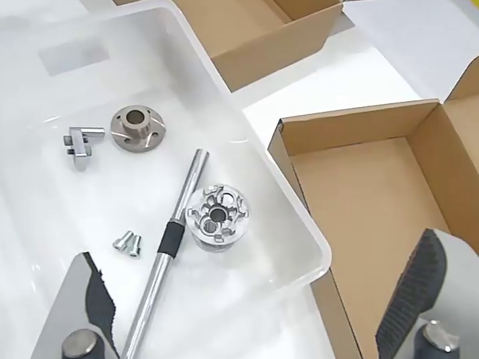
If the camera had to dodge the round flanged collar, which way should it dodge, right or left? right
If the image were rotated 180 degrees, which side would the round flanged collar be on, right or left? right
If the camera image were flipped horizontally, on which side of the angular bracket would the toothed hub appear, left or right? left
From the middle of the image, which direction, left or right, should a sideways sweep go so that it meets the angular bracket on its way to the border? left
